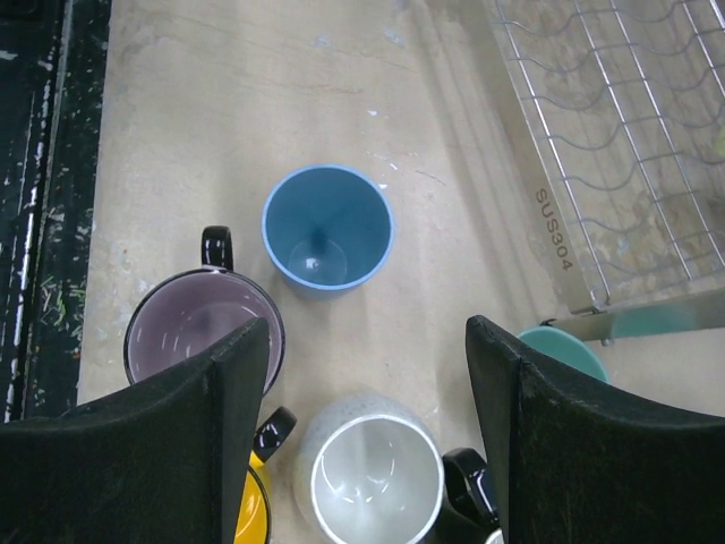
If a zoomed-in crop is centered on the speckled cup located at (368, 465) and I want it on the lilac mug instead, which way do I slide the crop, left or right?
A: right B: left
B
To check whether a tray fits between them, you run a ruler from the blue cup located at (329, 226) toward the lilac mug. Which way in the picture does it point, right or left?
A: left B: right
A
If this photo were flipped upside down, would the blue cup located at (329, 226) appear above the speckled cup located at (368, 465)?
A: yes B: no
B
